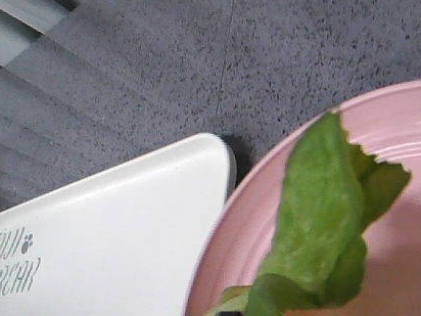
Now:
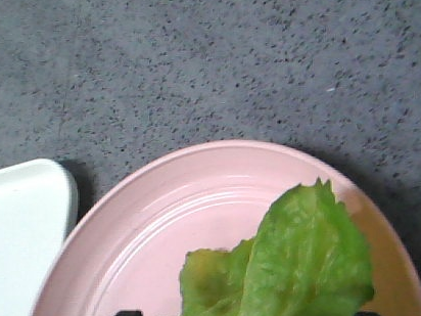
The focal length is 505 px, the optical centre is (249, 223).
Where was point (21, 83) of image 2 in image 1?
[181, 71]
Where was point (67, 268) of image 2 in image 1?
[229, 231]
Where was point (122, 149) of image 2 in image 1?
[278, 119]
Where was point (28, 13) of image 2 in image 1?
[186, 7]
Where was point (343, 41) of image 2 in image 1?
out of view
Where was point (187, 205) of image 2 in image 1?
hidden
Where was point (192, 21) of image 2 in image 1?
out of view
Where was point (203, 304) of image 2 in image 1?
moved
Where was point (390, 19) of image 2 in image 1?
out of view
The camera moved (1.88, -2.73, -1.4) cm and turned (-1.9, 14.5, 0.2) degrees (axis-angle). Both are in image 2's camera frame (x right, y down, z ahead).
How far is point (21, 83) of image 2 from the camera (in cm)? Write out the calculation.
Same point in image 1: (181, 71)
Lens distortion: small
Corrected for the turn = (181, 71) rotated by (1.9, -14.5, -0.2) degrees = (41, 41)
Disparity in y = 41 - 83 = -42 px
Pixels from centre = 41 - 223 = -182 px
Depth = (focal length * move down - pixels from centre * move ahead) / disparity = (505 * (-2.73) - (-182) * (-1.4)) / (-42) = (-1378.65 - 254.8) / (-42) = -1633.45 / (-42) = 38.9 cm
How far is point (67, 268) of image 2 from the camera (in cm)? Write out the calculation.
Same point in image 1: (229, 231)
Lens distortion: small
Corrected for the turn = (229, 231) rotated by (1.9, -14.5, -0.2) degrees = (97, 214)
Disparity in y = 214 - 268 = -54 px
Pixels from centre = 214 - 223 = -9 px
Depth = (focal length * move down - pixels from centre * move ahead) / disparity = (505 * (-2.73) - (-9) * (-1.4)) / (-54) = (-1378.65 - 12.6) / (-54) = -1391.25 / (-54) = 25.8 cm
